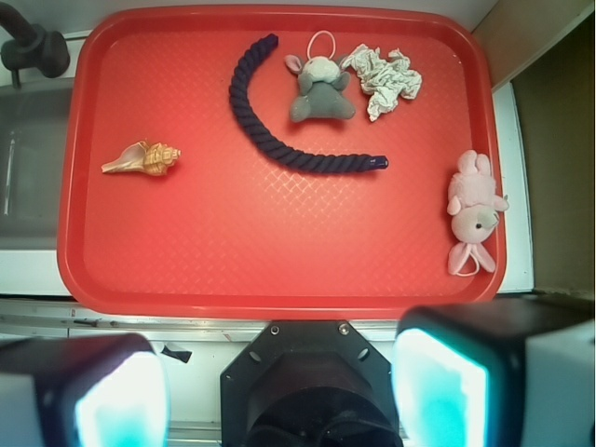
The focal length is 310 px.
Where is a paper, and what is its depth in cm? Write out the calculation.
Location: (384, 78)
Opposite edges: (362, 86), (409, 59)
Size in pixels = √((409 − 362)² + (86 − 59)²) = 54 px
Physical size ≈ 5.4 cm
Distance from the camera = focal length × physical size / size in pixels = 310 × 5.4 / 54 = 31.0 cm
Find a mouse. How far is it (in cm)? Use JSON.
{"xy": [318, 91], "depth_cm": 27.0}
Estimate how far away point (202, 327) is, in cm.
27.7
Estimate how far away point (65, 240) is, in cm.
26.3
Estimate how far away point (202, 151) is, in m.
0.288
